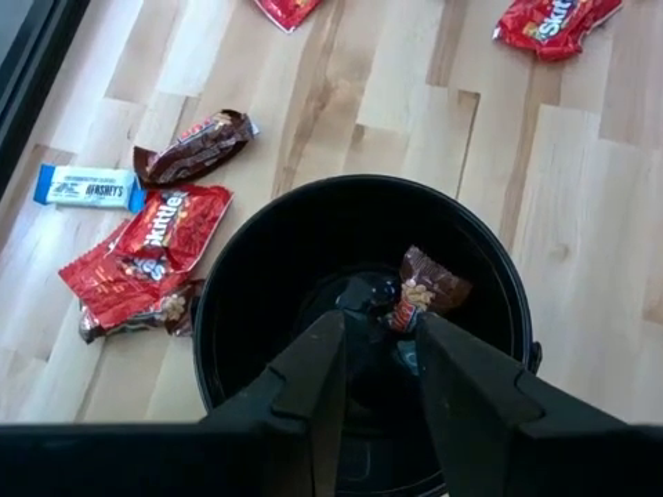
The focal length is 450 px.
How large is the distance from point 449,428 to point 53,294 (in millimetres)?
355

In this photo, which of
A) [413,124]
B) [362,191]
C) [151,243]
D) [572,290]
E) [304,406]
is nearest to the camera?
[304,406]

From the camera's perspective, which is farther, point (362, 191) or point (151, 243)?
point (151, 243)

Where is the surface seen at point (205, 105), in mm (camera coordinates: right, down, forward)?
(-103, -117, 369)

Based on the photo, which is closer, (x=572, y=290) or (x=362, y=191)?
(x=362, y=191)

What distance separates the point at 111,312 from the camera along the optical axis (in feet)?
0.998

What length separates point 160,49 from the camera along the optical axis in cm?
39.0

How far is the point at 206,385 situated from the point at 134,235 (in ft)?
0.557

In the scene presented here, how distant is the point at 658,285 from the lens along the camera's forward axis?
0.286 m

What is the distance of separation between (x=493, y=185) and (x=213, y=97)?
0.766ft

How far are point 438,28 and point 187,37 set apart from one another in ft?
0.698

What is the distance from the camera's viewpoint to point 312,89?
0.359 m

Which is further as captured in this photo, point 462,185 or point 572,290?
point 462,185

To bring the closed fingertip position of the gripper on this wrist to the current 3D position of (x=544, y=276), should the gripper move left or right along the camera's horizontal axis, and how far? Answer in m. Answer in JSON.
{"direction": "right", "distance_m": 0.132}

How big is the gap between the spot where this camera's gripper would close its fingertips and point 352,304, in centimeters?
20.1

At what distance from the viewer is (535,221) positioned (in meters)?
0.308

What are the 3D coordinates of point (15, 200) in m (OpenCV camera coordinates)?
(-0.260, -0.039, 0.372)

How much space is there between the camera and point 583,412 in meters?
0.060

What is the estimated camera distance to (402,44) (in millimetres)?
357

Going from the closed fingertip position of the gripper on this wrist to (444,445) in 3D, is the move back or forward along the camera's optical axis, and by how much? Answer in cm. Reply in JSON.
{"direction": "back", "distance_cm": 2.4}

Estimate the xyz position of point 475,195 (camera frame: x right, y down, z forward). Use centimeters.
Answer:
(10.4, -3.8, 31.9)

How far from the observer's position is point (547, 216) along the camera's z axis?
30.8cm

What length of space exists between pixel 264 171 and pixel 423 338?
0.894ft

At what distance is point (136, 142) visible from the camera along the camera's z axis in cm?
37.0

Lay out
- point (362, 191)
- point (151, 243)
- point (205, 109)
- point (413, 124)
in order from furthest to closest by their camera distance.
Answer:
point (205, 109), point (413, 124), point (151, 243), point (362, 191)

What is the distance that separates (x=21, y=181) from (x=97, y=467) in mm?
423

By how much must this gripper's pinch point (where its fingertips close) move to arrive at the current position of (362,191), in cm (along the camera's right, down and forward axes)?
(0.3, -4.8, 10.7)
